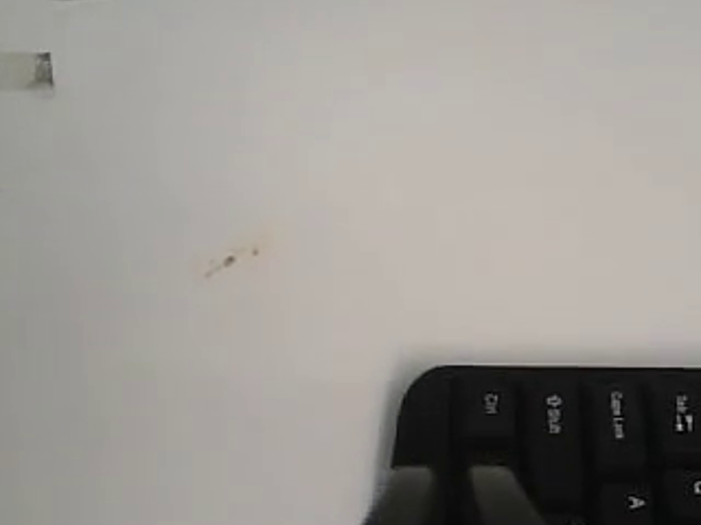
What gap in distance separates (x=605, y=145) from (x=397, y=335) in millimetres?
115

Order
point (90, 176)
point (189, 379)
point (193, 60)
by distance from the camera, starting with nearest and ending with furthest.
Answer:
point (189, 379) < point (90, 176) < point (193, 60)

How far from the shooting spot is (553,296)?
359mm

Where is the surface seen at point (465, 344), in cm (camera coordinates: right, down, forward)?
(3.7, 2.7, 34.9)

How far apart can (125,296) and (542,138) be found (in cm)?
16.1

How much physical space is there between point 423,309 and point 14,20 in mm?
210

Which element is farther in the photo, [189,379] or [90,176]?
[90,176]

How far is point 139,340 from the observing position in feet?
1.161

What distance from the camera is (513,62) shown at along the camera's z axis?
42.6cm

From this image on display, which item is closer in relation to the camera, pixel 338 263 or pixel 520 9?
pixel 338 263

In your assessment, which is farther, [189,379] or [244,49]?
[244,49]

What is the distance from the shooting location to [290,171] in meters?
0.395

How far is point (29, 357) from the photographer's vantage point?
35.1 cm

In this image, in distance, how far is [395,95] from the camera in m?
0.417

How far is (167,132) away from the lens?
0.408 meters

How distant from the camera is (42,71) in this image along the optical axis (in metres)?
0.427

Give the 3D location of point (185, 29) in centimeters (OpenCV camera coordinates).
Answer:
(-6.5, -9.2, 44.0)

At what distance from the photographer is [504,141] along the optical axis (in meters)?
0.402

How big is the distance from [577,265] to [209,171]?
136 mm

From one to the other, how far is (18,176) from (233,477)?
145 millimetres

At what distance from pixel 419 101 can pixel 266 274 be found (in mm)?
97

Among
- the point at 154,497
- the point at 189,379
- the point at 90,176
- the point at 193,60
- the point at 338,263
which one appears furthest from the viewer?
the point at 193,60

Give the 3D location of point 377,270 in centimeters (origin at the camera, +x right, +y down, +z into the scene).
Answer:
(0.9, 0.3, 36.8)
